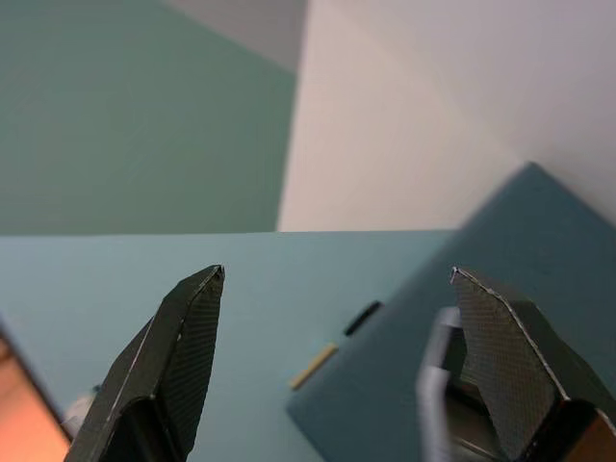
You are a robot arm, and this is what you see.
Who's closer to the camera, the surface at column 494, row 307 or the surface at column 145, row 392? Reply in plain English.
Looks like the surface at column 145, row 392.
Tell me which of the surface at column 473, row 240 and the surface at column 146, row 379 is more distant from the lens. Reply in plain English.
The surface at column 473, row 240 is more distant.
How far is the surface at column 208, row 375 from me, looking through this camera? Reply in plain English.
Roughly 9.4 cm from the viewpoint.
What's the camera's distance to the surface at column 213, row 333? Reply in plain English.
10.0 cm or so.
Looking at this photo, what's the depth of the surface at column 274, row 376? Reply in plain English.
89.8 cm.
How far would I have to move to get from the surface at column 213, row 333 to the surface at column 145, row 392 in a straight line? Reply in plain English.
That's roughly 3.5 cm.
Tell me how far it is between the surface at column 146, row 379 and the surface at column 274, row 376. Reply in plain English.
They're about 89.7 cm apart.
